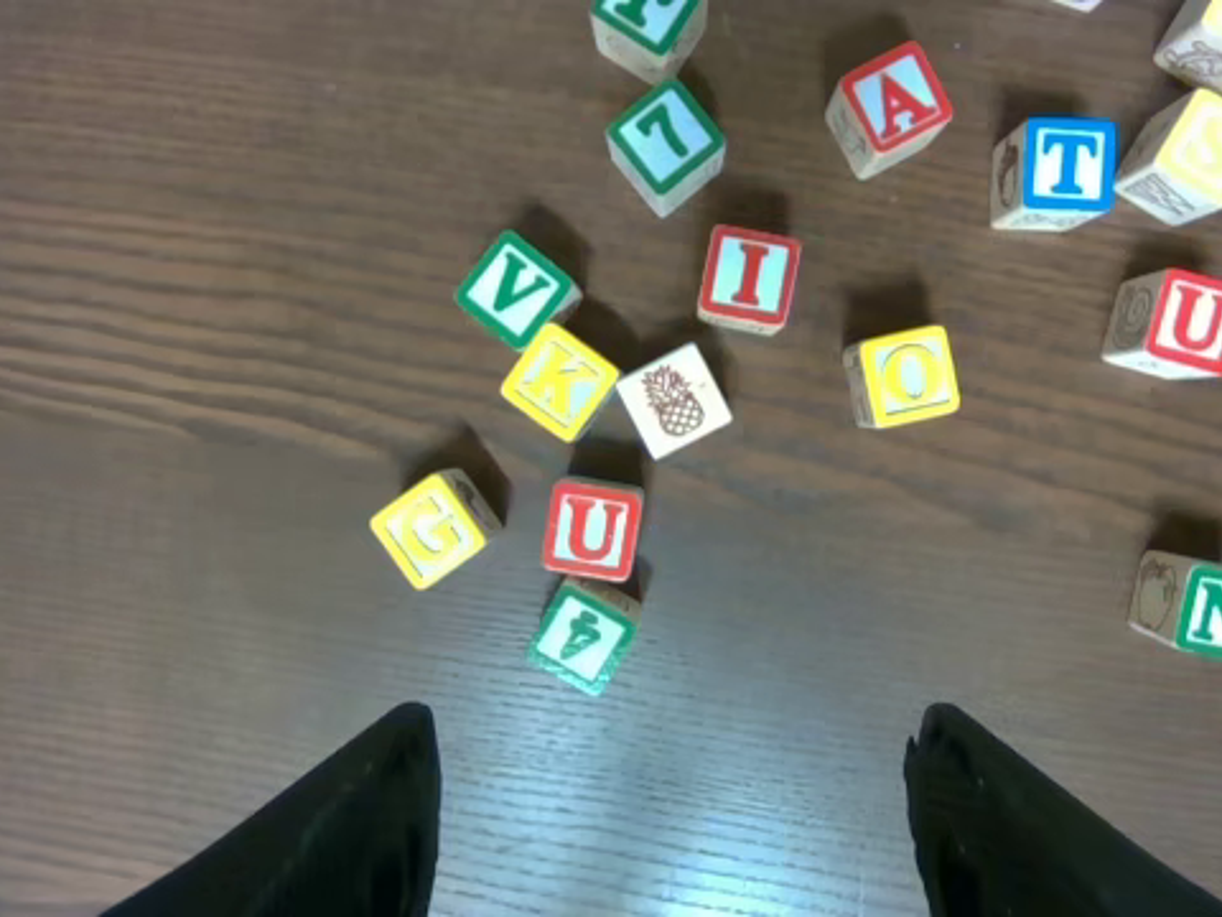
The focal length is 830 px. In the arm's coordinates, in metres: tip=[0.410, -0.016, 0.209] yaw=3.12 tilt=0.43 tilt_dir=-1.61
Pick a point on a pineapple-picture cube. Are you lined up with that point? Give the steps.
Pineapple-picture cube: at (670, 393)
Going straight down, the gripper lands at: (661, 537)
Offset right in the image ≈ 0.003 m
Offset up in the image ≈ 0.052 m
Image right, in the arm's axes = (cos(yaw), sin(yaw)) = (cos(3.12), sin(3.12)) = (-1.000, 0.022)
Image up, in the arm's axes = (-sin(yaw), cos(yaw)) = (-0.022, -1.000)
Move = offset right × image right + offset up × image up = 0.003 × (-1.000, 0.022) + 0.052 × (-0.022, -1.000) = (-0.004, -0.052) m
Goal = tip + move = (0.410, -0.016) + (-0.004, -0.052) = (0.406, -0.068) m
Distance to move = √((-0.004)² + (-0.052)²) = 0.052 m
Lined up (within 0.02 m)? 0.052 ≥ 0.02, so no
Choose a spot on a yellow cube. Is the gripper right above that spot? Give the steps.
Yellow cube: at (439, 523)
Going straight down, the gripper lands at: (661, 537)
Offset right in the image ≈ -0.075 m
Offset up in the image ≈ 0.007 m
Image right, in the arm's axes = (cos(yaw), sin(yaw)) = (cos(3.12), sin(3.12)) = (-1.000, 0.022)
Image up, in the arm's axes = (-sin(yaw), cos(yaw)) = (-0.022, -1.000)
Move = offset right × image right + offset up × image up = -0.075 × (-1.000, 0.022) + 0.007 × (-0.022, -1.000) = (0.075, -0.009) m
Goal = tip + move = (0.410, -0.016) + (0.075, -0.009) = (0.485, -0.025) m
Distance to move = √(0.075² + (-0.009)²) = 0.076 m
Lined up (within 0.02 m)? 0.076 ≥ 0.02, so no
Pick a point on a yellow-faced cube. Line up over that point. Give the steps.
Yellow-faced cube: at (902, 368)
Going straight down, the gripper lands at: (661, 537)
Offset right in the image ≈ 0.081 m
Offset up in the image ≈ 0.061 m
Image right, in the arm's axes = (cos(yaw), sin(yaw)) = (cos(3.12), sin(3.12)) = (-1.000, 0.022)
Image up, in the arm's axes = (-sin(yaw), cos(yaw)) = (-0.022, -1.000)
Move = offset right × image right + offset up × image up = 0.081 × (-1.000, 0.022) + 0.061 × (-0.022, -1.000) = (-0.082, -0.059) m
Goal = tip + move = (0.410, -0.016) + (-0.082, -0.059) = (0.328, -0.075) m
Distance to move = √((-0.082)² + (-0.059)²) = 0.101 m
Lined up before the move (within 0.02 m)? 0.101 ≥ 0.02, so no
